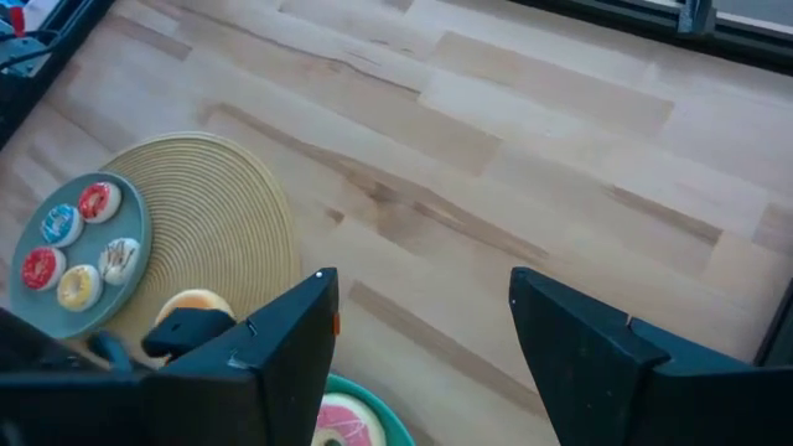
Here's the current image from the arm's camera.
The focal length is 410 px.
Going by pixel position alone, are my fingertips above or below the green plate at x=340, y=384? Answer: In the photo, the fingertips are above the green plate at x=340, y=384.
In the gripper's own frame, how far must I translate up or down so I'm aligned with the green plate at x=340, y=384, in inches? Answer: It's 7.1 inches down in the gripper's frame.
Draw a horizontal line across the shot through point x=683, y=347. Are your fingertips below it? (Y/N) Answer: N.
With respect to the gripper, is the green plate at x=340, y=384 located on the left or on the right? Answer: Left, as far as I can tell.
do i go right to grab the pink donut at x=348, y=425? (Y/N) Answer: N
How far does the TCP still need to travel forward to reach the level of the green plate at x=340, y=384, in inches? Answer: 6.3 inches or so.
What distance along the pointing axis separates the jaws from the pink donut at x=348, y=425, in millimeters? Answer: Something like 130 millimeters.
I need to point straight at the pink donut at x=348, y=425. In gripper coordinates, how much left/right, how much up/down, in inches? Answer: Move the gripper 1.8 inches left and 7.5 inches down.
